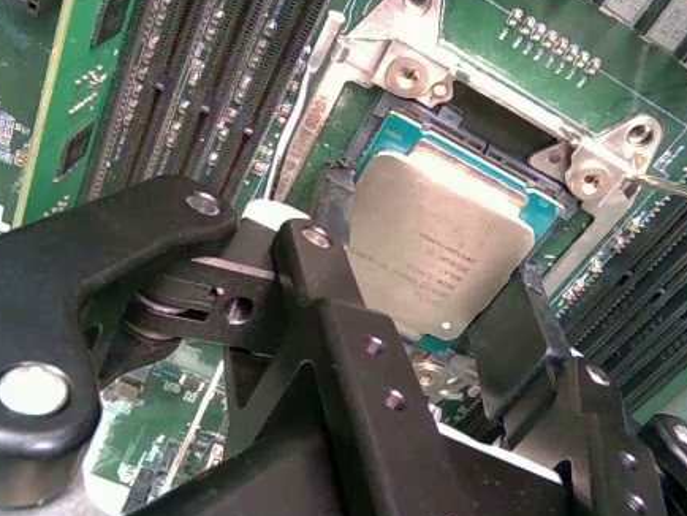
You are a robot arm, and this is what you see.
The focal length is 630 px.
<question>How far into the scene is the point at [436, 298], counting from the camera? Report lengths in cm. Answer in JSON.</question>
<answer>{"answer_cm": 15.3}</answer>
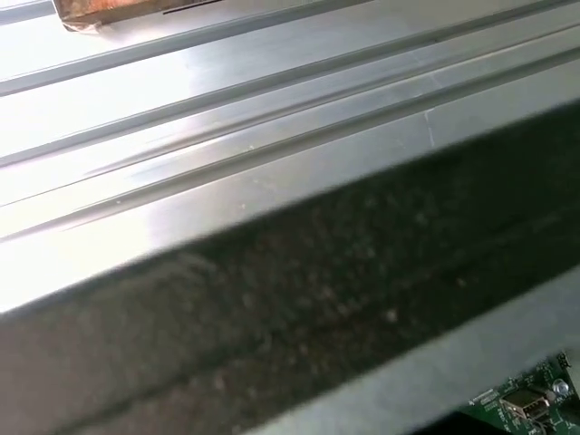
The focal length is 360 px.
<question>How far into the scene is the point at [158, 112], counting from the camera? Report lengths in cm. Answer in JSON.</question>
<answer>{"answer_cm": 19.3}</answer>
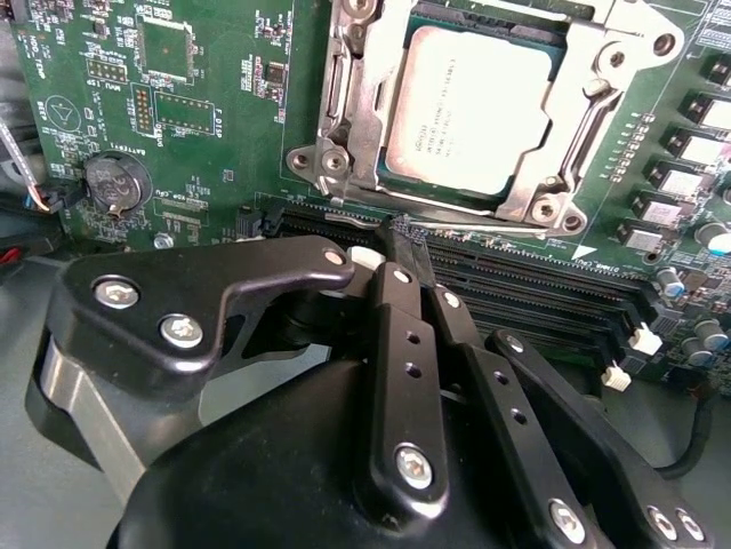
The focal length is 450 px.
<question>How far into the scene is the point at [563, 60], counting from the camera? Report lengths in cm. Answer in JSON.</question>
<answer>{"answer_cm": 11.9}</answer>
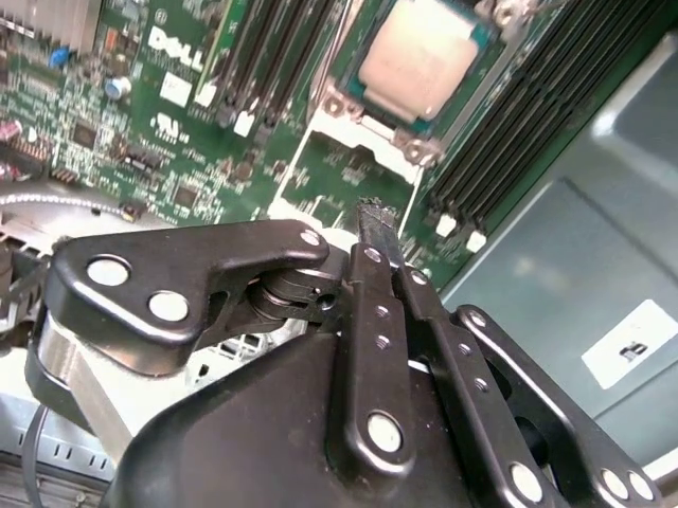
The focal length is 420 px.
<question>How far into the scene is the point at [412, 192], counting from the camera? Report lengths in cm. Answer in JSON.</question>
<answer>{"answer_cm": 23.0}</answer>
